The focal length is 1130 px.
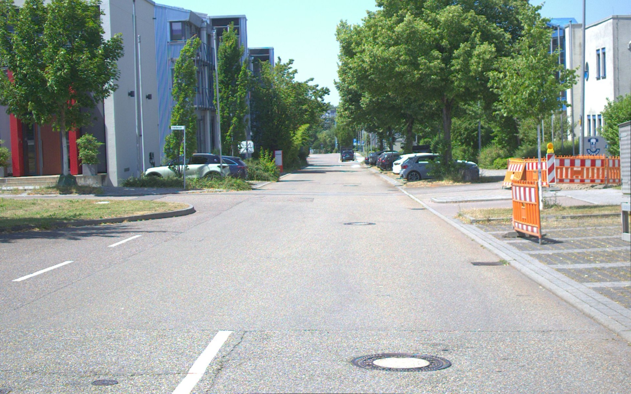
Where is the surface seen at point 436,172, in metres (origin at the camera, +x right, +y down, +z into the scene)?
(6.20, -1.01, 56.81)

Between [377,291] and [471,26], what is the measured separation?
38.1 metres

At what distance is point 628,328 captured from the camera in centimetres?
1049

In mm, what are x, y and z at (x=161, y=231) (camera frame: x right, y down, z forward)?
(-3296, 821, 24386)

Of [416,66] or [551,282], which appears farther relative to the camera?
[416,66]

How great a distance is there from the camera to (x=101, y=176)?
50.5m

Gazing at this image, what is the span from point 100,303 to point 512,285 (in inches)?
206

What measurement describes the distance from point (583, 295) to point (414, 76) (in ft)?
128

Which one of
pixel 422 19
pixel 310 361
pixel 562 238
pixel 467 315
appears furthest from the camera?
pixel 422 19

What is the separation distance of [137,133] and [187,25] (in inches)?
809

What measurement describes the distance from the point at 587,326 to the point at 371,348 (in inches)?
98.4

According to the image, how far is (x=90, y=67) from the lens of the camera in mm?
45208

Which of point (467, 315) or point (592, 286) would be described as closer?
point (467, 315)

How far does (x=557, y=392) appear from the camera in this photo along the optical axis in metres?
7.88

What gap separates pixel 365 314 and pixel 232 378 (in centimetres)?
360

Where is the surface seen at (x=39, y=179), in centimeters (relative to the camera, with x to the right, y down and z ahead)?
(-1231, -61, 5062)

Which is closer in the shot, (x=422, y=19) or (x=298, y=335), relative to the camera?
(x=298, y=335)

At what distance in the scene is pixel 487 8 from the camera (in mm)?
51678

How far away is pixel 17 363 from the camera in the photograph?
28.7ft

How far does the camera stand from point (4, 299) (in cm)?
1283

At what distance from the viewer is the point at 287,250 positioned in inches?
779

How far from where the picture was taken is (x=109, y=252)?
1915cm

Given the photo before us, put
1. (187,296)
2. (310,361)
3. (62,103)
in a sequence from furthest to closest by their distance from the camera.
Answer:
(62,103) > (187,296) > (310,361)
